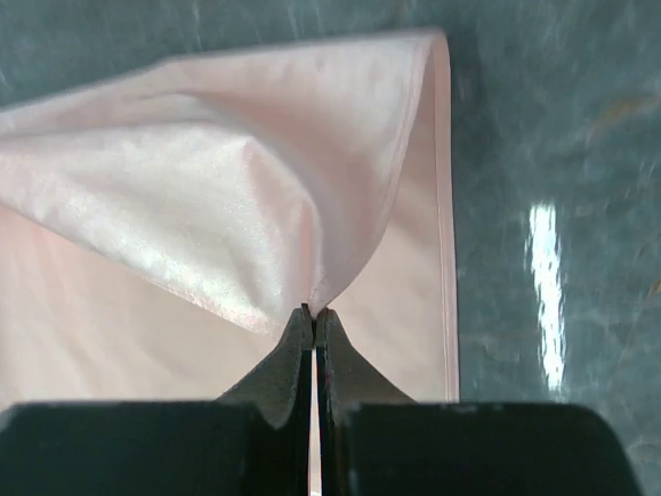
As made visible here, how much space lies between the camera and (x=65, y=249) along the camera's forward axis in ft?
1.19

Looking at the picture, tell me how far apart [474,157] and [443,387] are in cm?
13.7

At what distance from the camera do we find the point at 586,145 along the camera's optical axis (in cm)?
22.5

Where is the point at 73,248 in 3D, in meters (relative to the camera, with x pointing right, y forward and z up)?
(-0.211, 0.360, 0.000)

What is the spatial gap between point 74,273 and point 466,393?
31.7 centimetres

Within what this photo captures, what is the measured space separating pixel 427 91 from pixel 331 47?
6.0 centimetres

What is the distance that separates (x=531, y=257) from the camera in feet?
0.80

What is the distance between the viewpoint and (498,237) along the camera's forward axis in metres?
0.25

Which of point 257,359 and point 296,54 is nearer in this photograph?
point 296,54

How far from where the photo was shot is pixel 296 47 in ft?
0.86

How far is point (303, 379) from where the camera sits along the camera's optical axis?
3.53 inches

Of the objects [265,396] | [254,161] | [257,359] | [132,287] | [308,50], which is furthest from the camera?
[132,287]

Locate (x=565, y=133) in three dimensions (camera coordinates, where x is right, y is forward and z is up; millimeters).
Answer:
(119, 227, 58)

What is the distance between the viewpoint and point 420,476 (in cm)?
3.1

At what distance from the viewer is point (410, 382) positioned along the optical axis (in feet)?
0.91

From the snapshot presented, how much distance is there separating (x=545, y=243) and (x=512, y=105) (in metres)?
0.07

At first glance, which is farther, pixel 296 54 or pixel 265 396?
pixel 296 54

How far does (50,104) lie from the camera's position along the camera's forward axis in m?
0.34

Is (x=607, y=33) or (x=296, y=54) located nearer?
(x=607, y=33)

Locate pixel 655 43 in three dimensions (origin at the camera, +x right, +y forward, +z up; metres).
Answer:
(0.150, 0.209, 0.094)

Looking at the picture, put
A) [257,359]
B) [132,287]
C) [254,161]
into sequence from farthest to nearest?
[132,287]
[257,359]
[254,161]

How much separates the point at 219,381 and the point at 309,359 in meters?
0.25

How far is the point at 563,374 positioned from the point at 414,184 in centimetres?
13.4
